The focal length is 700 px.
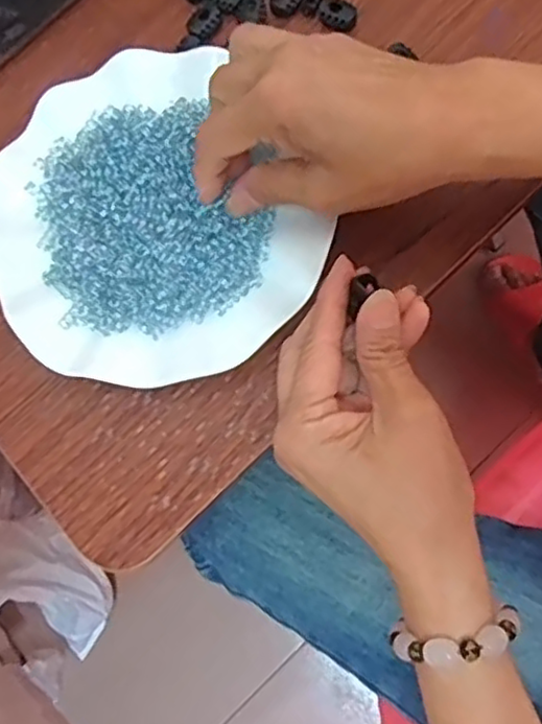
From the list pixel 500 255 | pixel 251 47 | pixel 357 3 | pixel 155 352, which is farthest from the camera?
pixel 500 255

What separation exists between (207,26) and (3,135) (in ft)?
0.45

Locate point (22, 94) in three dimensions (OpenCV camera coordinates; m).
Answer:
(-0.151, -0.163, 0.416)

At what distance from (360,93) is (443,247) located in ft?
0.38

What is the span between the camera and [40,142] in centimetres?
38.0

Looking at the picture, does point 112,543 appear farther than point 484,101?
Yes

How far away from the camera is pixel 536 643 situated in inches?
16.68

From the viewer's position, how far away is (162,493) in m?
0.36

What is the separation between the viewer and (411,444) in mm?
280

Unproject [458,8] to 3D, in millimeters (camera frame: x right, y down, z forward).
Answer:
(107, -202, 385)

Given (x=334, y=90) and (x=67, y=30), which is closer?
(x=334, y=90)

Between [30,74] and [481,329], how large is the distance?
61.2cm

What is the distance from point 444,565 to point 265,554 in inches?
6.98

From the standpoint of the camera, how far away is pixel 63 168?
36.4cm

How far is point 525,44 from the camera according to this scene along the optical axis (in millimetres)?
380

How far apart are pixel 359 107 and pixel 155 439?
0.634 feet

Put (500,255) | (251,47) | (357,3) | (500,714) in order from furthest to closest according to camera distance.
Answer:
(500,255), (357,3), (251,47), (500,714)

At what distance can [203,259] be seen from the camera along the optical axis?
13.86 inches

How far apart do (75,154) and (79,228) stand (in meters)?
0.04

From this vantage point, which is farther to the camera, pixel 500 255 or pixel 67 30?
pixel 500 255

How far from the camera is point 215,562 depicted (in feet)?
1.50

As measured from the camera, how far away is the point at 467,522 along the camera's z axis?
0.926 feet

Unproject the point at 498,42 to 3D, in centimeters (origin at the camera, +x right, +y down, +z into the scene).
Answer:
(12.9, -18.1, 38.2)
